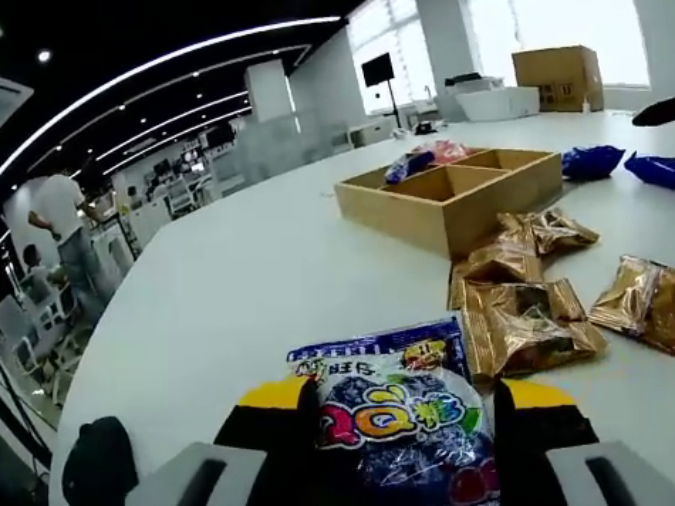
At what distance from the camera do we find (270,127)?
1361 millimetres

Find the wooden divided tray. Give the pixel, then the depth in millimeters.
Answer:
[390,219], 289 millimeters

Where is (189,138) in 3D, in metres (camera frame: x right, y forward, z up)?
(-3.359, 5.647, 2.400)

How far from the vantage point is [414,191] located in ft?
1.035

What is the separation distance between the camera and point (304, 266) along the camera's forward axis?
0.297m

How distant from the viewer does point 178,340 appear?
0.238 meters

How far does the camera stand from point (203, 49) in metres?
3.641

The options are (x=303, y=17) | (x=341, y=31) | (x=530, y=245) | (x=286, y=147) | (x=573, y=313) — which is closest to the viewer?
(x=573, y=313)

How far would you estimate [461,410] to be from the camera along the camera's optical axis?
9.3 cm

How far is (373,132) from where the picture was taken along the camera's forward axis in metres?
3.386

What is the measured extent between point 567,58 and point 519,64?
0.344 m

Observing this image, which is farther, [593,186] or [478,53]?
[478,53]

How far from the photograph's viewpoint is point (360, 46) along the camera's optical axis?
3933 millimetres

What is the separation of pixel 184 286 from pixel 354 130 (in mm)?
3411

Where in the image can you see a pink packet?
(449,154)

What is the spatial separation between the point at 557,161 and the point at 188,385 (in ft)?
1.381

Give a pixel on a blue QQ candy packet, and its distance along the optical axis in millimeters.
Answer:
[397,438], 89 millimeters

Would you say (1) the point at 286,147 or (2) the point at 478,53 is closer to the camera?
(1) the point at 286,147

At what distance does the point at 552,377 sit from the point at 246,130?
152.3cm

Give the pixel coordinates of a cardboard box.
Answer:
(560, 77)

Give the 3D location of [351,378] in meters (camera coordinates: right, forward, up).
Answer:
(0.004, 0.120, -0.054)
